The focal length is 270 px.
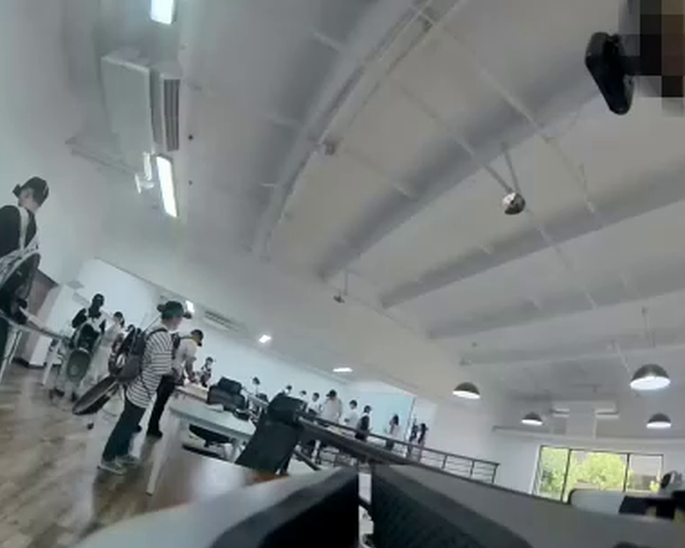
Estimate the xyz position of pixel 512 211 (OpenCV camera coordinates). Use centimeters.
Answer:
(128.6, -52.8, 189.7)

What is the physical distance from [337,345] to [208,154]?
12.655 ft

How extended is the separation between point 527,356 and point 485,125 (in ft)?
14.845

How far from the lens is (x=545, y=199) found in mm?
2585

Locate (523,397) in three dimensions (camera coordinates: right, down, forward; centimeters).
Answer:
(447.8, 286.8, 534.8)

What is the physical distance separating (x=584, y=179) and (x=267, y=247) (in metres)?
4.362

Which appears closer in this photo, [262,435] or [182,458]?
[182,458]

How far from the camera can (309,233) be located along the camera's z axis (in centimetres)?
421.7

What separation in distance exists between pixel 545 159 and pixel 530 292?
7.520ft

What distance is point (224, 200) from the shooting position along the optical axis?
12.771 ft

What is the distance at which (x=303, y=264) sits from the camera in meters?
5.020

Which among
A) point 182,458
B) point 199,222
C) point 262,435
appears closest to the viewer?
point 182,458

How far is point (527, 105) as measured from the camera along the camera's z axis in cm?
192.9

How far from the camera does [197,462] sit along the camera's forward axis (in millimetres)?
852

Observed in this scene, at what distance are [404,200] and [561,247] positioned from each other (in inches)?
82.09

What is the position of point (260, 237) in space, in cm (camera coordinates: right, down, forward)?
(-129.7, -60.9, 433.7)

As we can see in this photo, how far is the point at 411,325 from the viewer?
5645 mm

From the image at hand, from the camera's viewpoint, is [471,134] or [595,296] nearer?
[471,134]

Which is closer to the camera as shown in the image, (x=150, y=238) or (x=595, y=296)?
(x=595, y=296)

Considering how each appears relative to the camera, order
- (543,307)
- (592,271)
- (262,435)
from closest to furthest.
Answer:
(262,435) → (592,271) → (543,307)

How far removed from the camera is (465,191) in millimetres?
2889

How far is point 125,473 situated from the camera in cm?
159.9

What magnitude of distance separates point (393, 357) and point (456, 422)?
200.3 centimetres
